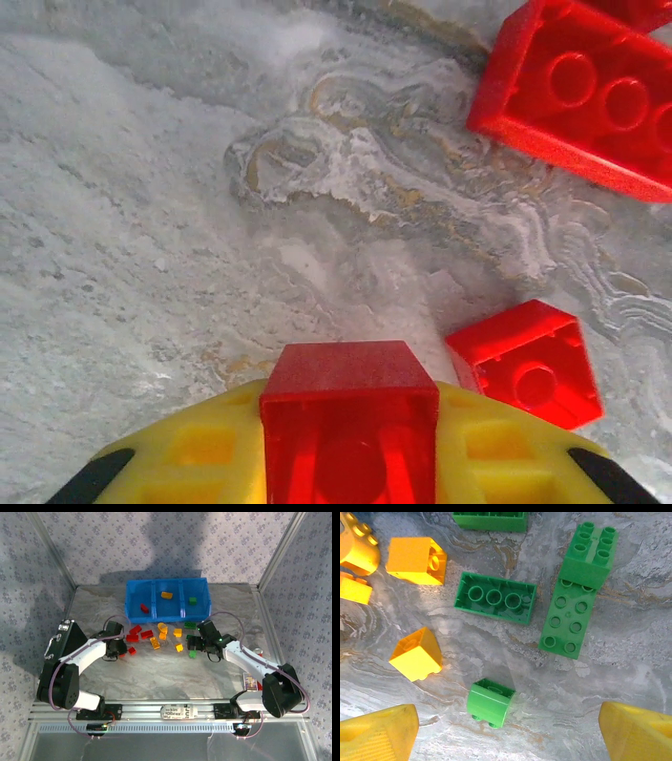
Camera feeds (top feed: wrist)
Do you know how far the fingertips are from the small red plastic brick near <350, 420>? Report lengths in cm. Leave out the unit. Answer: 2.3
